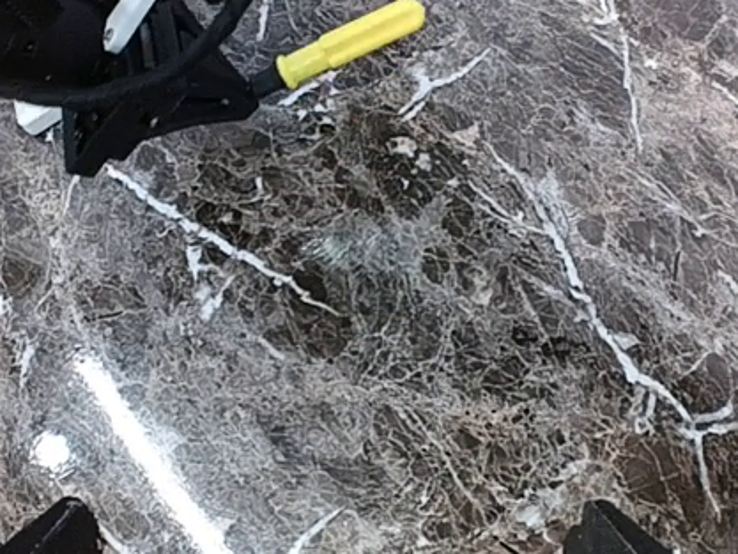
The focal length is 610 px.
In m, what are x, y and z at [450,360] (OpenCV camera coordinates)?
(0.039, 0.040, 0.291)

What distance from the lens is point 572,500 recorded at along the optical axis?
0.265m

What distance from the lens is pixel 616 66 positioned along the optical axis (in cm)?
32.4

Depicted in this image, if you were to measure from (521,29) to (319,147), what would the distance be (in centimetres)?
14.3

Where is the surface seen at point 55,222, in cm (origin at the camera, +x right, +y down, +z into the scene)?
(-19.5, -3.2, 34.3)

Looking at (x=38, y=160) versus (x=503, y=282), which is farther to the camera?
(x=38, y=160)

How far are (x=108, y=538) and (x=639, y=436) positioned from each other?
275 mm

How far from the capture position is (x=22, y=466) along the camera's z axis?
30.1 centimetres

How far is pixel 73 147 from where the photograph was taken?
245 mm

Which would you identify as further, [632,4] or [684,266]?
[632,4]

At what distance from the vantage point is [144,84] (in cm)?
22.3

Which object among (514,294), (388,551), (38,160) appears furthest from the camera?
(38,160)

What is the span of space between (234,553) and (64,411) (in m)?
0.125

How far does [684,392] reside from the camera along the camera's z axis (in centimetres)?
27.1

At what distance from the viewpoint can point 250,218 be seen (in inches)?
12.83

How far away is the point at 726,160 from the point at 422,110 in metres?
0.179

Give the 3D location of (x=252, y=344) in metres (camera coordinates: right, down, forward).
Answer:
(-0.060, 0.035, 0.306)

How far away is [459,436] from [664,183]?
0.172 meters

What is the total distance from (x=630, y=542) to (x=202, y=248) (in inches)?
11.15

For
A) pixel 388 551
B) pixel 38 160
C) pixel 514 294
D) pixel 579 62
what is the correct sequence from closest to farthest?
pixel 388 551
pixel 514 294
pixel 579 62
pixel 38 160

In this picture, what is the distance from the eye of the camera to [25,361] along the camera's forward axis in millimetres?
319

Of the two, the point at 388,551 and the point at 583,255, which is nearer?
the point at 388,551

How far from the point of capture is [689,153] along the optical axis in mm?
304
